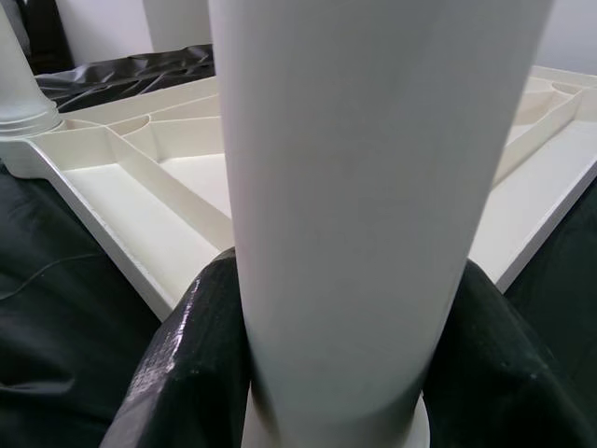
The real-world distance between the spot at (x=395, y=396) and the spot at (x=295, y=420) is approximately 18 mm.
The distance between the lens and the spot at (x=465, y=310) is 60 mm.
The camera's distance to the spot at (x=295, y=420) comes out to 65 mm.
The camera sees the spot at (x=392, y=430) at a depth of 67 mm.
